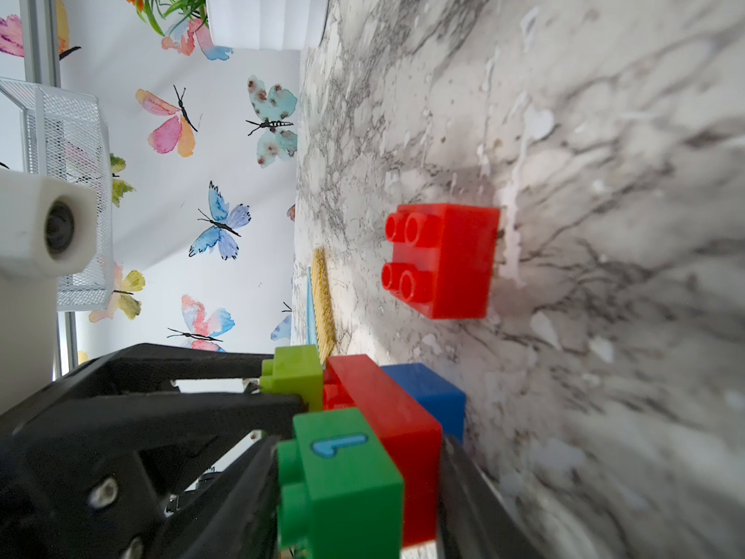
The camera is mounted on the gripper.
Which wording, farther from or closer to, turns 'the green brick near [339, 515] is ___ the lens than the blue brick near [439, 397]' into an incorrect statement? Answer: Farther from
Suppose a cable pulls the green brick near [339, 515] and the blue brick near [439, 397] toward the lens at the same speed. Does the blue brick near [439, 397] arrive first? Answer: No
